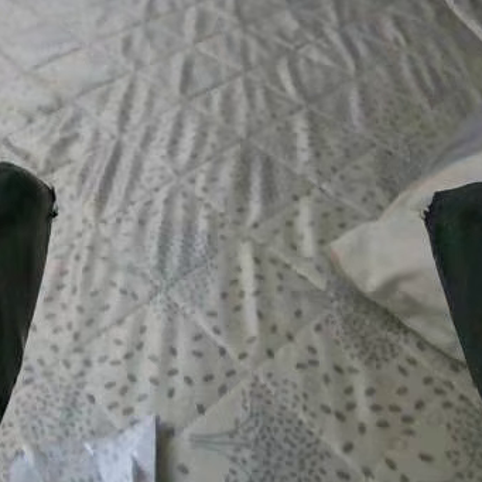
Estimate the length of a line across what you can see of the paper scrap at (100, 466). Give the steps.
Real size ≈ 9.6 cm
Endpoints: (10, 466), (156, 466)
Apparent size = 156 − 10 = 146 px
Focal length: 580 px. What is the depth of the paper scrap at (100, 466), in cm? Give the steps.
Distance from the camera = focal length × real size ÷ apparent size = 580 × 9.6 ÷ 146 = 38.1 cm
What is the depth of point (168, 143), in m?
0.628
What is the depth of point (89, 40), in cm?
80.1
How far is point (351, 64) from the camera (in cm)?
73.9
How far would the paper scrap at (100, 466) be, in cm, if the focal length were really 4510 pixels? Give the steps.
Distance from the camera = focal length × real size ÷ apparent size = 4510 × 9.6 ÷ 146 = 296.5 cm
